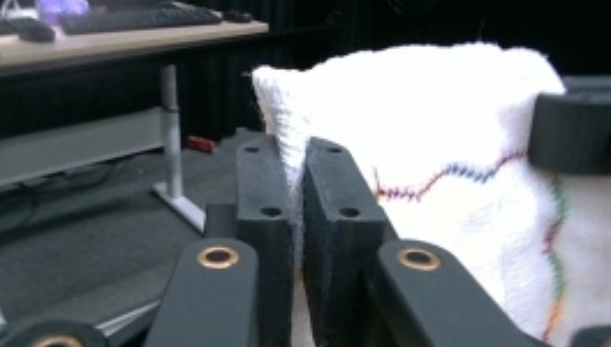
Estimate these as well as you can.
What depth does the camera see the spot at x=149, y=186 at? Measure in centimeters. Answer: Close to 202.2 centimeters.
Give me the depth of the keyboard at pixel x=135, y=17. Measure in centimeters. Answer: Looks like 136.6 centimeters.
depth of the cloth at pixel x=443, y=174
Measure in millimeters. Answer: 133 millimeters from the camera.
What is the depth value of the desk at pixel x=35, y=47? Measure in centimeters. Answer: 107.2 centimeters.
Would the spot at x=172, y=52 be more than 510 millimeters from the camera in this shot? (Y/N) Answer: Y
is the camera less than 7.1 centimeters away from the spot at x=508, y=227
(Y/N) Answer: N
